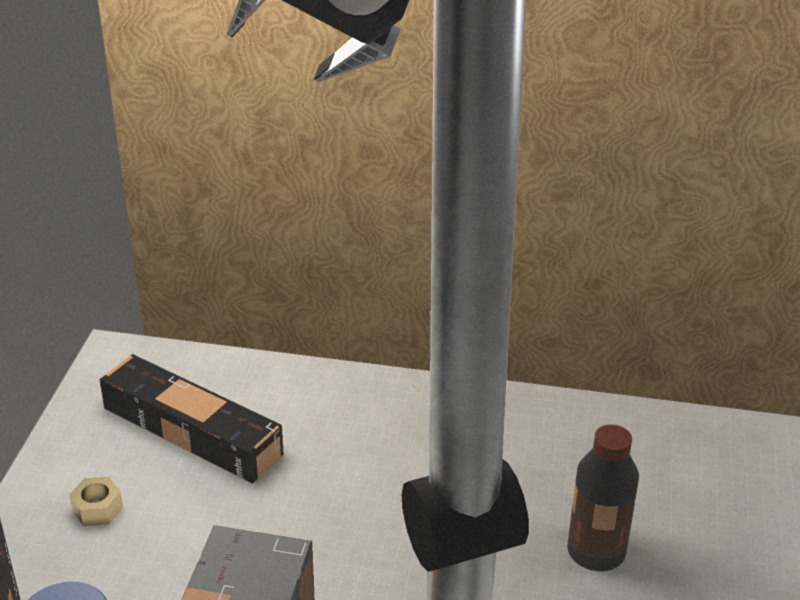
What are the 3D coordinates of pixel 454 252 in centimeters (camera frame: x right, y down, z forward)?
(3.1, -2.7, 73.3)

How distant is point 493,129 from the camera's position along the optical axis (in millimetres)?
687

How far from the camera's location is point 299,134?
1.342 meters

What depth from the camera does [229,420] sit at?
1.181m

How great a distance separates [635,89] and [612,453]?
1.300ft

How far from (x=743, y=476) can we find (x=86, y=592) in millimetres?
599

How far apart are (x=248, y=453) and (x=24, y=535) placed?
0.670 ft

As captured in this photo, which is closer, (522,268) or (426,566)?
(426,566)

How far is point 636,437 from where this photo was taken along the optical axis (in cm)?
122.6

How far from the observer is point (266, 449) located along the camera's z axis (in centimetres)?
116.9

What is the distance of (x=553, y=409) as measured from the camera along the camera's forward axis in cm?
125.7

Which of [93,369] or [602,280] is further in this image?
[602,280]

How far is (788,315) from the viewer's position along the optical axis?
1367 mm

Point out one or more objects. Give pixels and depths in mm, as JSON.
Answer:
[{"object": "bottle", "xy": [603, 501], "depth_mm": 1044}, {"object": "nut", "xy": [98, 509], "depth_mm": 1117}]

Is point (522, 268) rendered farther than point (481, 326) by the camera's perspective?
Yes

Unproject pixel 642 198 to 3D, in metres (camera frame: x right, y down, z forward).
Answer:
(0.247, -0.103, 1.314)

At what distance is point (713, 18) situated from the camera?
1189mm

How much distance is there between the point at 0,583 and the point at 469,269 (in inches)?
18.46
